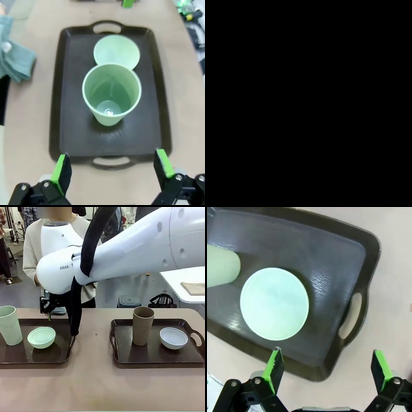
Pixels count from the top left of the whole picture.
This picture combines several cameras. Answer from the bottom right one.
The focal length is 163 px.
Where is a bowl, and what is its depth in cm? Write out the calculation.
Location: (274, 303)
Endpoints: (274, 267), (274, 340)
Apparent span = 340 - 267 = 73 px
Real span ≈ 11.4 cm
Distance from the camera = focal length × real span / apparent span = 163 × 11.4 / 73 = 25.5 cm
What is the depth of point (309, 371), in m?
0.304
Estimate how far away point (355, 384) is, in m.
0.315
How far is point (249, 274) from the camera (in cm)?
29.0
